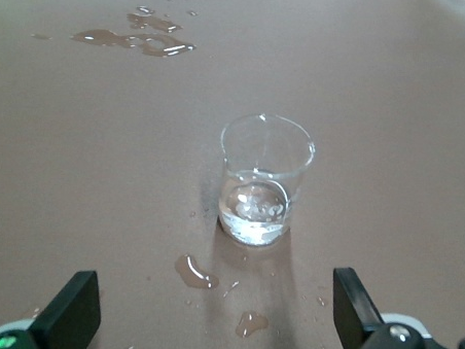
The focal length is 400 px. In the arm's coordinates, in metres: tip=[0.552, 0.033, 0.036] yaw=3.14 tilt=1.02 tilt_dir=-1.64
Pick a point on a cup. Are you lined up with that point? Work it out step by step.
Cup: pixel (265, 189)
Going straight down, the gripper lands at: (210, 333)
Gap right in the image ≈ 0.032 m
Gap up in the image ≈ 0.093 m
Image right, in the arm's axes = (cos(yaw), sin(yaw)) = (cos(3.14), sin(3.14)) = (-1.000, 0.002)
Image up, in the arm's axes = (-sin(yaw), cos(yaw)) = (-0.002, -1.000)
Move = gap right · image right + gap up · image up = 0.032 · (-1.000, 0.002) + 0.093 · (-0.002, -1.000) = (-0.032, -0.093) m
Target = tip + move = (0.552, 0.033) + (-0.032, -0.093) = (0.520, -0.060) m
Length of the move = √((-0.032)² + (-0.093)²) = 0.098 m
Lined up (within 0.02 m)? 0.098 ≥ 0.02, so no
